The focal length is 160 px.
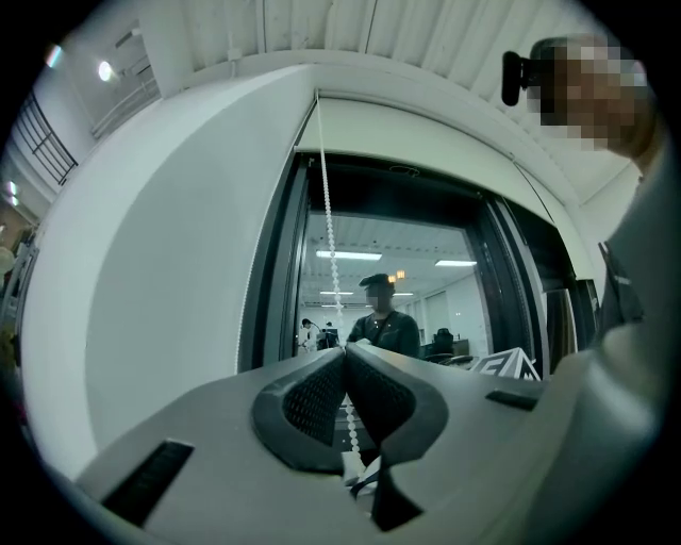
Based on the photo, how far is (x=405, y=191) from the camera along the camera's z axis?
581mm

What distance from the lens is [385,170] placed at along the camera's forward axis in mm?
521

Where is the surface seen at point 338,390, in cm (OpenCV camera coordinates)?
(-0.1, 8.1, 9.4)

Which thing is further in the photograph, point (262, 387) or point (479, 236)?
point (479, 236)

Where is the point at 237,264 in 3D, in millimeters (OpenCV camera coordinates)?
(-176, -11, 248)

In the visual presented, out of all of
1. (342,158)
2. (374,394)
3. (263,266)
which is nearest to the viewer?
(374,394)

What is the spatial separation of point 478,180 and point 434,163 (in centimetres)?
25.9

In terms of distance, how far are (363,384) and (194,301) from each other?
0.20 meters

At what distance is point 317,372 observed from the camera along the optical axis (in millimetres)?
75

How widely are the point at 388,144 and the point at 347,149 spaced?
0.18 meters

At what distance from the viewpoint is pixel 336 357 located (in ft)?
0.31

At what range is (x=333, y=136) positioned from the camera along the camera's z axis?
501mm

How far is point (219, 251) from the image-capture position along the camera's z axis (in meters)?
0.20

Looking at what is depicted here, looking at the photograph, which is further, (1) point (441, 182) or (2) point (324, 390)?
(1) point (441, 182)

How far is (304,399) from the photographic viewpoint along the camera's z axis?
64mm

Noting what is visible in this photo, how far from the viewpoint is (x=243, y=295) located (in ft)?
0.87

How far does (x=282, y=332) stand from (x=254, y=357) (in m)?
0.07
